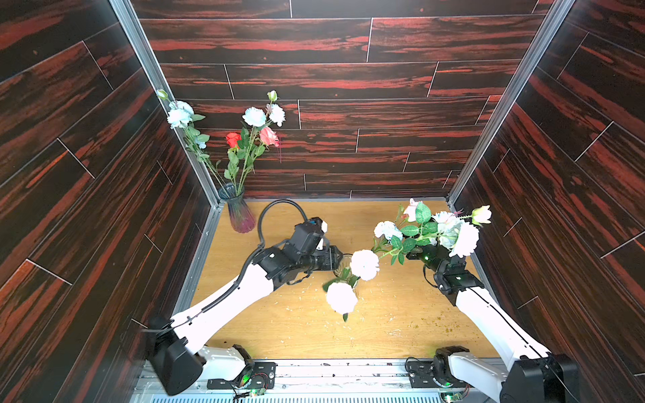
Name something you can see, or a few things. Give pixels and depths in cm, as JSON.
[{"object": "red pink white rose bouquet", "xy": [257, 133], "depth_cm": 85.8}, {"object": "white flower spray", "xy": [180, 114], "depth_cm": 80.7}]
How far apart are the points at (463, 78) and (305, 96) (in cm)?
53.0
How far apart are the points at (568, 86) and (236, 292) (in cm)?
98.4
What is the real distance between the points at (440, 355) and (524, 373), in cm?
31.1
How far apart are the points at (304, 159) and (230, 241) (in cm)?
48.8
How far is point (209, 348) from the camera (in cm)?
54.4
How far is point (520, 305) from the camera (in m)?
0.833
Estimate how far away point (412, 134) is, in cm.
97.6
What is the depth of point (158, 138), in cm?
83.6
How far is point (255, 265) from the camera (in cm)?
51.0
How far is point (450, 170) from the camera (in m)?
1.127
